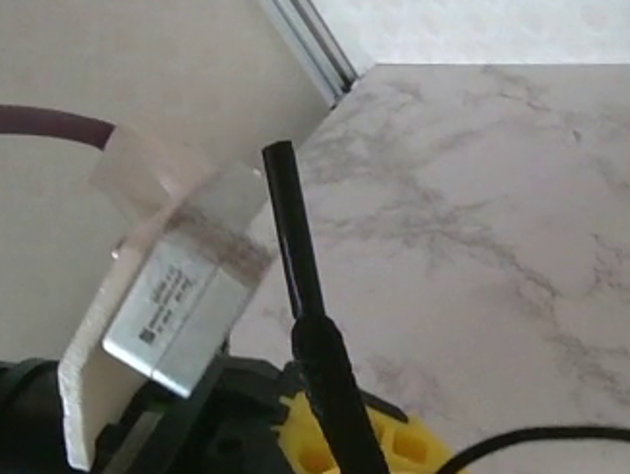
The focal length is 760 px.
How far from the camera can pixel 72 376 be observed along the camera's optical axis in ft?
0.57

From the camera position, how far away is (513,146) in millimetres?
636

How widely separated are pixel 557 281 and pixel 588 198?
0.08 meters

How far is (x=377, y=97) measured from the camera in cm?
82.7

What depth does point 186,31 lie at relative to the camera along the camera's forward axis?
82.8 cm

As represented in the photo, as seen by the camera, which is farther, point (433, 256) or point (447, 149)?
point (447, 149)

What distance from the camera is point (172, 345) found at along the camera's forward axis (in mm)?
170

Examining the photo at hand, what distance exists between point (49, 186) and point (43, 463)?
0.60 meters

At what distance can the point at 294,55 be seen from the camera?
0.92m

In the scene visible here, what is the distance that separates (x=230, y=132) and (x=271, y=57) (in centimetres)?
10.5

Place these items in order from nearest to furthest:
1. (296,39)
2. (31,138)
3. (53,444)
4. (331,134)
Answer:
1. (53,444)
2. (31,138)
3. (331,134)
4. (296,39)

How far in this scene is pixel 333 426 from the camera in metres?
0.07

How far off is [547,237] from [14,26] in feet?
1.70

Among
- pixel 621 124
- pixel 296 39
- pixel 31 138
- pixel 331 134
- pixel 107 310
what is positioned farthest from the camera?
pixel 296 39

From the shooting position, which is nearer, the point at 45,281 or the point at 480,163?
the point at 480,163

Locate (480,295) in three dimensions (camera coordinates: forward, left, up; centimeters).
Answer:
(54.2, -11.9, -4.2)

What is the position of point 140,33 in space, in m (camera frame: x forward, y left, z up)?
(0.796, 0.179, 0.210)

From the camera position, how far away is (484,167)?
2.099 feet

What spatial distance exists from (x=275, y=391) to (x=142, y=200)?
0.07 metres

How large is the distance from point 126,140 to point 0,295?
2.021 feet

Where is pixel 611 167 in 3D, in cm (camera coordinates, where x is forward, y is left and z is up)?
(55.4, -22.3, 5.2)

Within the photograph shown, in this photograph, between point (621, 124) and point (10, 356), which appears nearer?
point (621, 124)

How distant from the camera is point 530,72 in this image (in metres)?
0.70
